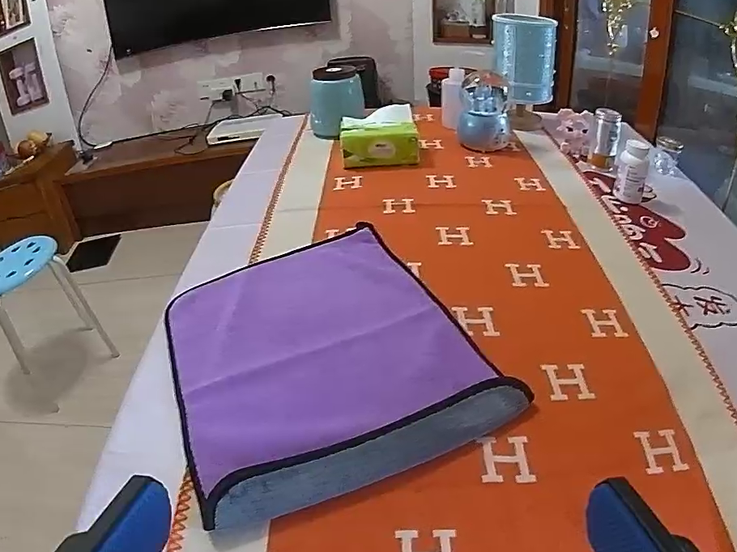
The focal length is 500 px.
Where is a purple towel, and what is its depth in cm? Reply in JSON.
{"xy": [323, 350], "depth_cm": 50.1}
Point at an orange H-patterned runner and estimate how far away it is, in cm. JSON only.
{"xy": [489, 520], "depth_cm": 35.9}
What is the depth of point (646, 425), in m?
0.413
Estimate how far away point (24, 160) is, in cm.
199.8
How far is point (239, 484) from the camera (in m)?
0.369
